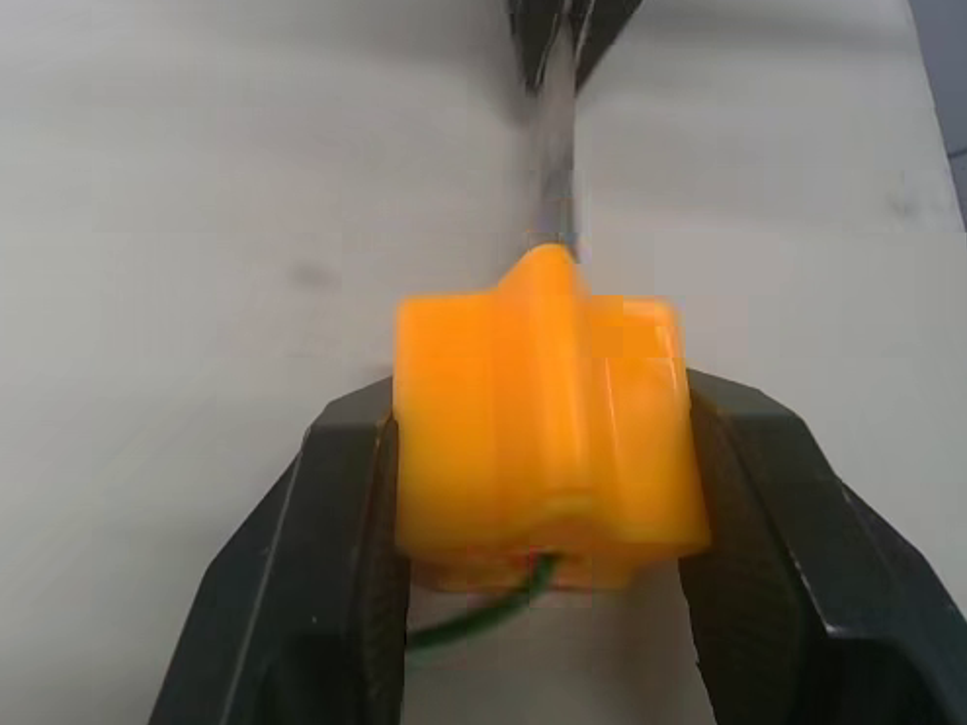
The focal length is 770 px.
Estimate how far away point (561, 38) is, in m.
0.12
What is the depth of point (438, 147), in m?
0.12
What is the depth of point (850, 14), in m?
0.15
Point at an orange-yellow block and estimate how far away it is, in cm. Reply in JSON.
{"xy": [546, 425], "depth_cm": 7.4}
